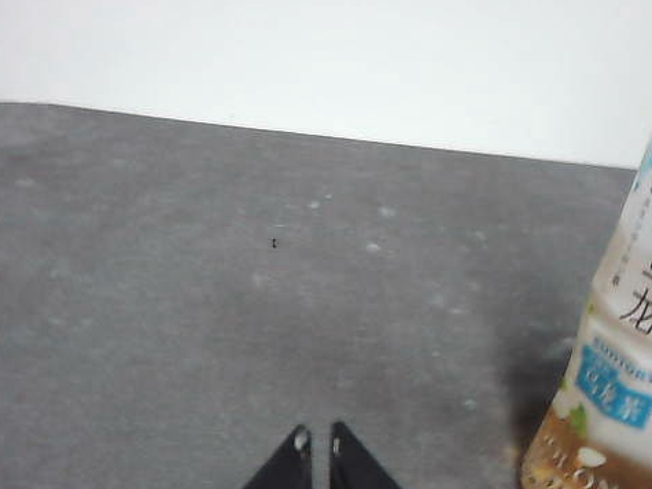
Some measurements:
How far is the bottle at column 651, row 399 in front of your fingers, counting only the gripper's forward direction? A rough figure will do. ~4 inches
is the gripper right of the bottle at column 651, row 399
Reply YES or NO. NO
